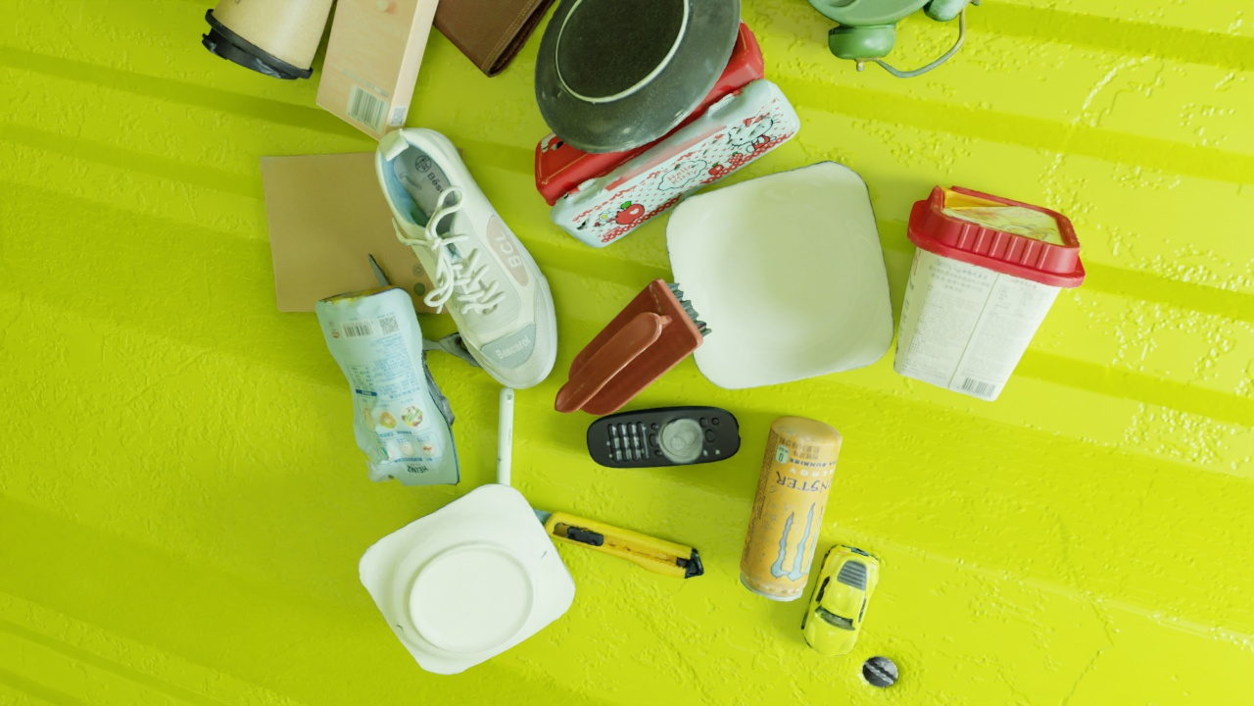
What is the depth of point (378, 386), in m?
0.806
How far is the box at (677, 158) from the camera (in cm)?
71.0
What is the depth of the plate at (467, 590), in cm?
80.2
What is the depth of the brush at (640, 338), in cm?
73.3
